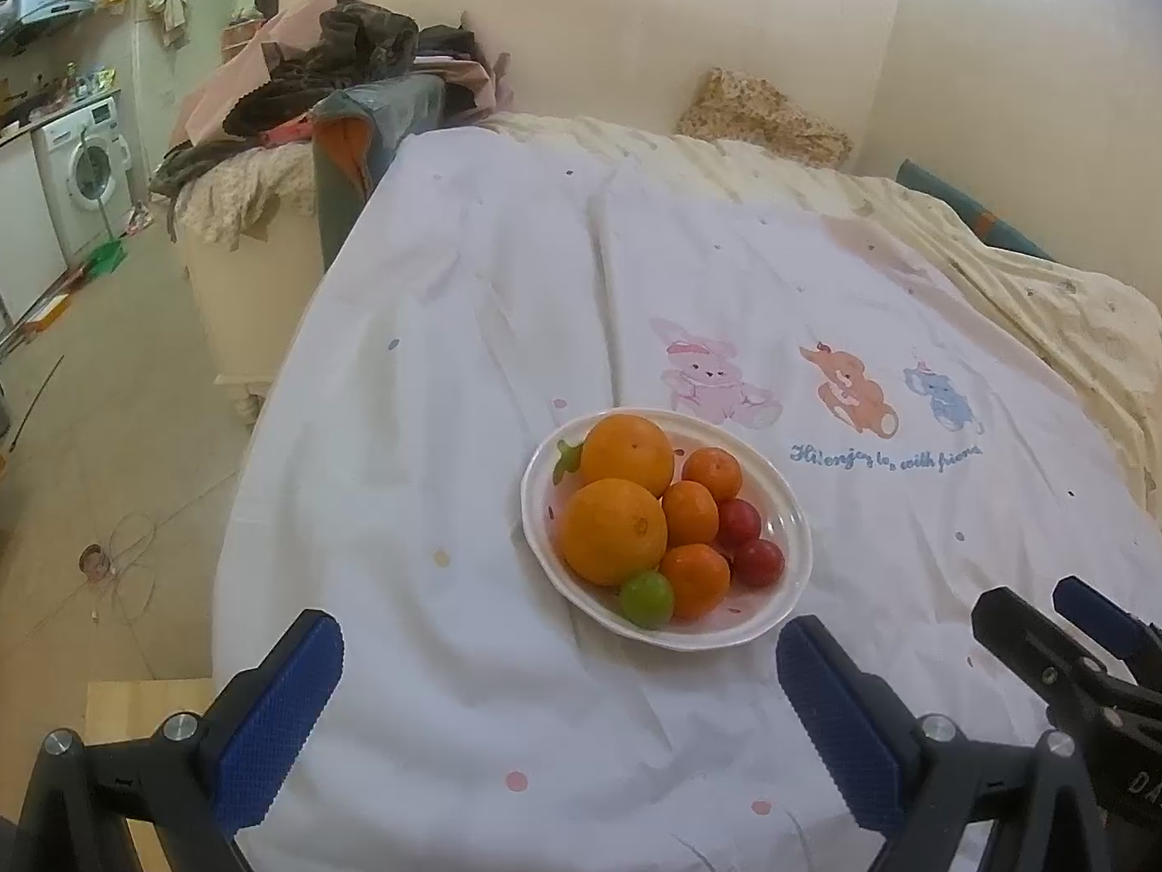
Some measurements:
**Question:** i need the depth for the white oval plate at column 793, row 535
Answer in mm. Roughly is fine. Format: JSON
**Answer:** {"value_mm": 326}

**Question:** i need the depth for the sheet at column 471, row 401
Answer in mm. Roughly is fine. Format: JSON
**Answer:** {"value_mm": 372}

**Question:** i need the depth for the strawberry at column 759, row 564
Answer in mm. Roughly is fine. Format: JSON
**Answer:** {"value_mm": 301}

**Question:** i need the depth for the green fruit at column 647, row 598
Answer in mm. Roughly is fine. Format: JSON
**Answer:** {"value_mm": 265}

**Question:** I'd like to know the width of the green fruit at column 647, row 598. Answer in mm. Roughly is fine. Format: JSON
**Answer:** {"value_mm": 31}

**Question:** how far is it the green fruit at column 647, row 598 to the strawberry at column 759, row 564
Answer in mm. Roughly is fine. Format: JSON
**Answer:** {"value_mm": 86}

